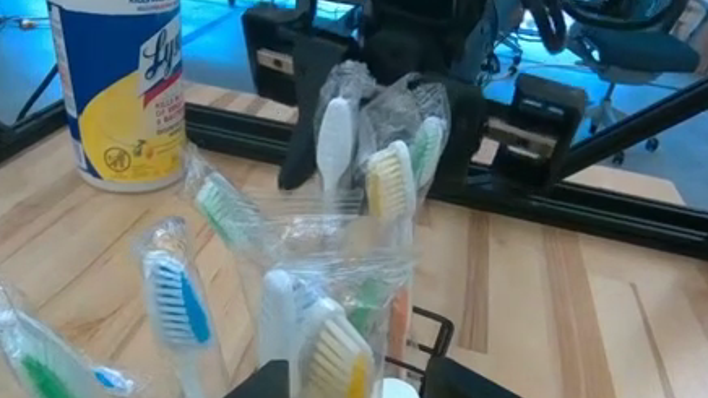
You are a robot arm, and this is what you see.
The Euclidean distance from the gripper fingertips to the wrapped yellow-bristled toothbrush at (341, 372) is 5 millimetres.
